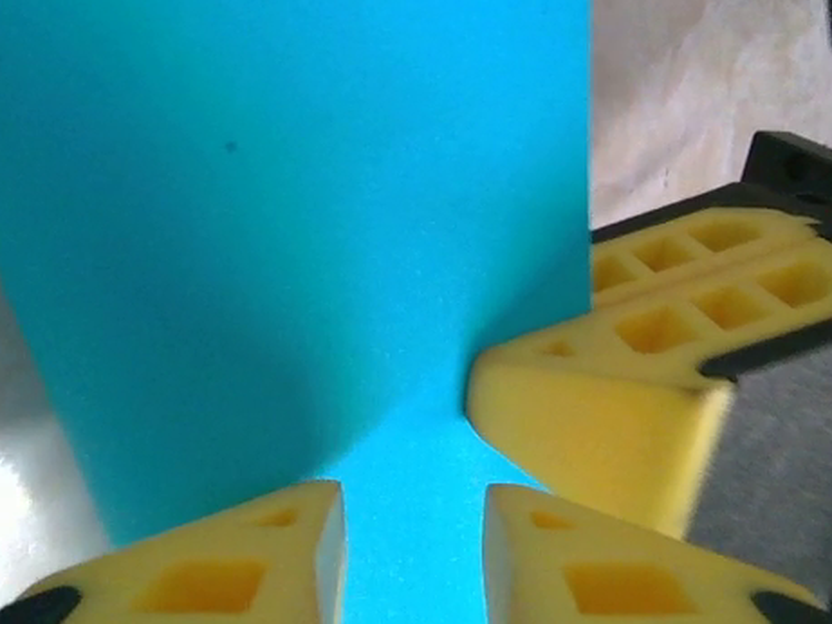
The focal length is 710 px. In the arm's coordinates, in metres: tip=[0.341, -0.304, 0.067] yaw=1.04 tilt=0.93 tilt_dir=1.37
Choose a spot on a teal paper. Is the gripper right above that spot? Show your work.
Teal paper: at (253, 73)
Going straight down, the gripper lands at: (312, 472)
Gap right in the image ~ -0.010 m
Gap up in the image ~ 0.057 m
Image right, in the arm's axes = (cos(yaw), sin(yaw)) = (cos(1.04), sin(1.04)) = (0.506, 0.862)
Image up, in the arm's axes = (-sin(yaw), cos(yaw)) = (-0.862, 0.506)
Move = gap right * image right + gap up * image up = -0.010 * (0.506, 0.862) + 0.057 * (-0.862, 0.506) = (-0.054, 0.020) m
Goal = tip + move = (0.341, -0.304) + (-0.054, 0.020) = (0.287, -0.284) m
Distance to move = sqrt((-0.054)**2 + 0.020**2) = 0.058 m
Lined up (within 0.02 m)? 0.058 >= 0.02, so no
